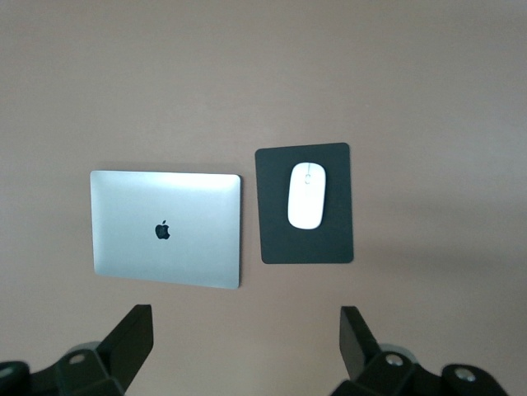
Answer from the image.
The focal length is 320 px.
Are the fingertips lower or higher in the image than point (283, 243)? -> lower
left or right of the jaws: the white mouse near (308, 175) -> right
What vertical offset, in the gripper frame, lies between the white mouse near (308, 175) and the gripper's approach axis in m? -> up by 0.07
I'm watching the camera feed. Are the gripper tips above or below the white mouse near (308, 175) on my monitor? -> below
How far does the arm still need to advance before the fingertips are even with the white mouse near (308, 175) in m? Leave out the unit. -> 0.38
